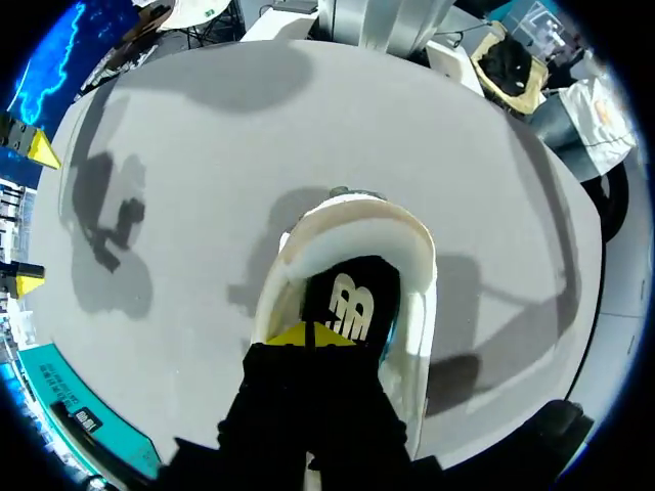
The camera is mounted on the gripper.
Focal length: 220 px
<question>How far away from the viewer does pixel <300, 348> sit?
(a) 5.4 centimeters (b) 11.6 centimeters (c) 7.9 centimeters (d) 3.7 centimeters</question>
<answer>(c) 7.9 centimeters</answer>
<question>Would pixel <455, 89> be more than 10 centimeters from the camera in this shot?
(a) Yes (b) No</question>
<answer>(a) Yes</answer>
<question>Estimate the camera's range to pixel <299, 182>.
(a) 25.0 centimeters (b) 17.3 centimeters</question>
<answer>(b) 17.3 centimeters</answer>
